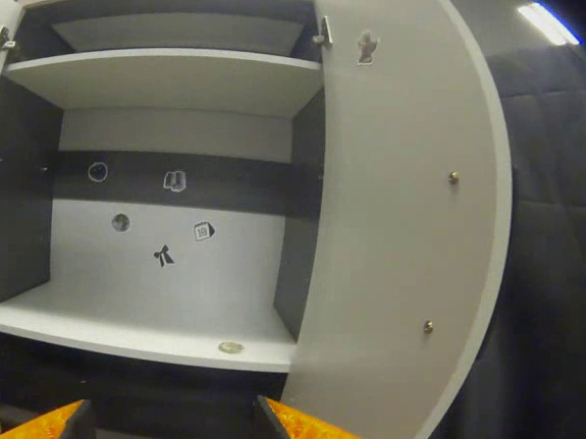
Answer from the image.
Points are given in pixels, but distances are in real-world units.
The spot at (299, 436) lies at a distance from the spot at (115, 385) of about 20.9 inches.
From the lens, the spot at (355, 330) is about 11.0 inches away.
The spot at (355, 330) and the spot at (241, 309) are 14.4 inches apart.
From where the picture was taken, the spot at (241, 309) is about 23.6 inches away.
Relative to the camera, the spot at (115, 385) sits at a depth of 17.6 inches.
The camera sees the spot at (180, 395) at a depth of 18.8 inches.
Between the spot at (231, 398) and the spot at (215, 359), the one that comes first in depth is the spot at (215, 359).
